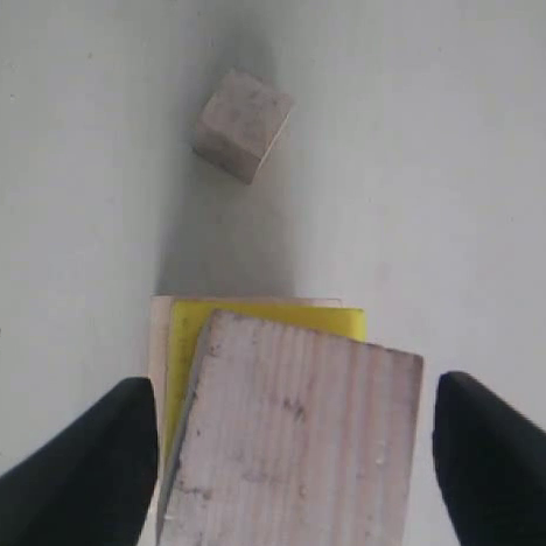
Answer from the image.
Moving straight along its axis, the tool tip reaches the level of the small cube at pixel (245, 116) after 8.3in.
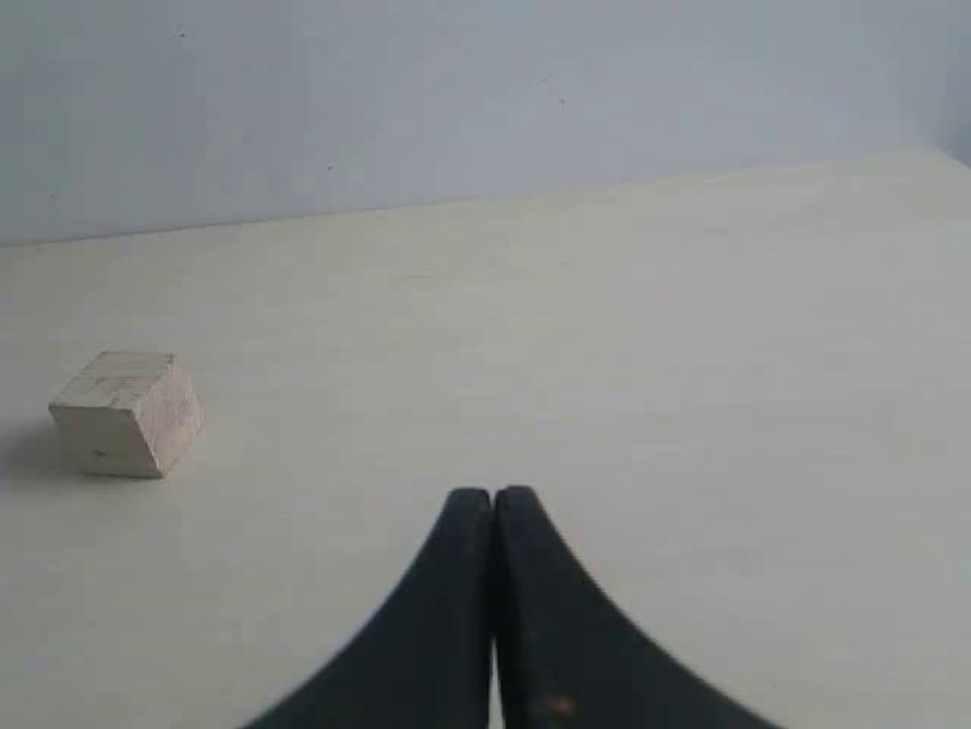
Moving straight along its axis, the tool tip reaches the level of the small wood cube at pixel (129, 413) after 9.6in.
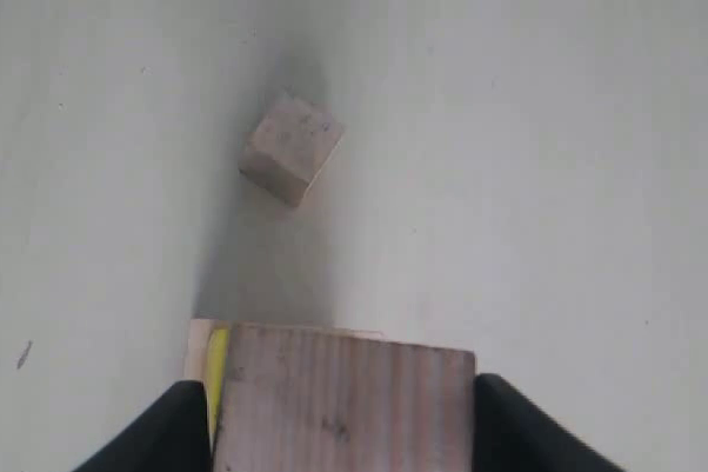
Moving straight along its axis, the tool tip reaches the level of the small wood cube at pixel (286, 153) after 7.9in.
